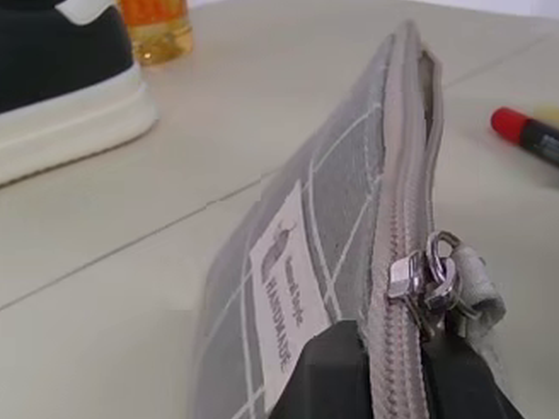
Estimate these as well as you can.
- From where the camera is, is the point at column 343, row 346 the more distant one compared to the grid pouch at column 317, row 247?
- no
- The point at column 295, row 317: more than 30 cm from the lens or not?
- no
